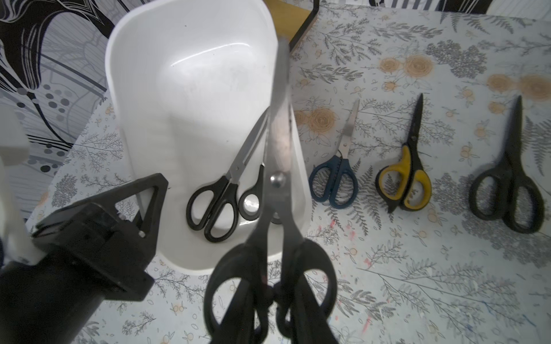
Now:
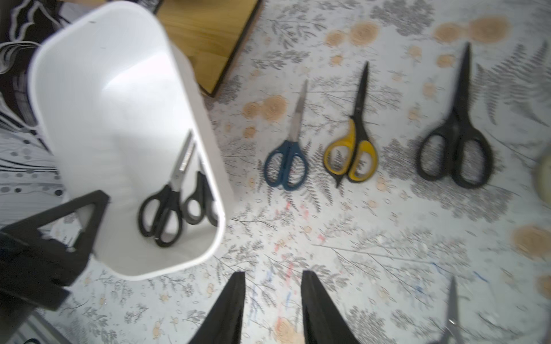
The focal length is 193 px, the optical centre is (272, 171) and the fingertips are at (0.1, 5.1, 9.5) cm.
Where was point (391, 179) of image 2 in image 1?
[442, 212]
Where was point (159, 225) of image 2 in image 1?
[211, 218]
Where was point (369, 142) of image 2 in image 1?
[424, 171]
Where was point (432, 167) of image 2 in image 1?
[484, 206]
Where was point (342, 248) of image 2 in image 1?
[390, 276]
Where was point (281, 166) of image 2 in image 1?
[329, 182]
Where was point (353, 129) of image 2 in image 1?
[408, 156]
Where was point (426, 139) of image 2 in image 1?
[478, 178]
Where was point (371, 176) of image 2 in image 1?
[424, 206]
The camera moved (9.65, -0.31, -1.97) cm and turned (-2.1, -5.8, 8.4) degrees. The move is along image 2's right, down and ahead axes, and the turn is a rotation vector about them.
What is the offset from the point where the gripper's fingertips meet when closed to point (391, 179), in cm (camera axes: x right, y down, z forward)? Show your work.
Match in image 1: (442, 212)
Lens distortion: small
With the camera's turn undone = (442, 212) rotated by (2.1, 5.8, -8.4) degrees = (483, 179)
Parallax in x = 483 - 391 = 92 px
Pixels from centre = 483 - 272 = 211 px
Depth = (focal length * move right - pixels from centre * move ahead) / parallax = (193 * 9.65 - 211 * (-1.97)) / 92 = (1862.45 - (-415.67)) / 92 = 2278.12 / 92 = 24.8 cm
Right of the camera = (x - centre x) * depth / focal length = (391 - 272) * 24.8 / 193 = 15.3 cm
Down from the camera = (y - centre y) * depth / focal length = (179 - 171) * 24.8 / 193 = 1.0 cm
Offset = (right, down, depth) - fingertips = (15.3, 1.0, 24.8) - (0.1, 5.1, 9.5) = (15.2, -4.1, 15.3) cm
If I closed now, would that point be between the fingertips? no
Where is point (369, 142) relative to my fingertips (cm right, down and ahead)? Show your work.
Match in image 1: (424, 171)
Lens distortion: small
With the camera's turn undone = (424, 171) rotated by (2.1, 5.8, -8.4) degrees = (457, 138)
Parallax in x = 457 - 369 = 88 px
Pixels from centre = 457 - 272 = 185 px
Depth = (focal length * move right - pixels from centre * move ahead) / parallax = (193 * 9.65 - 185 * (-1.97)) / 88 = (1862.45 - (-364.45)) / 88 = 2226.9 / 88 = 25.3 cm
Right of the camera: about 12.8 cm
Down from the camera: about -3.6 cm
Offset = (right, down, depth) - fingertips = (12.8, -3.6, 25.3) - (0.1, 5.1, 9.5) = (12.7, -8.7, 15.8) cm
If I closed now, would that point be between the fingertips? no
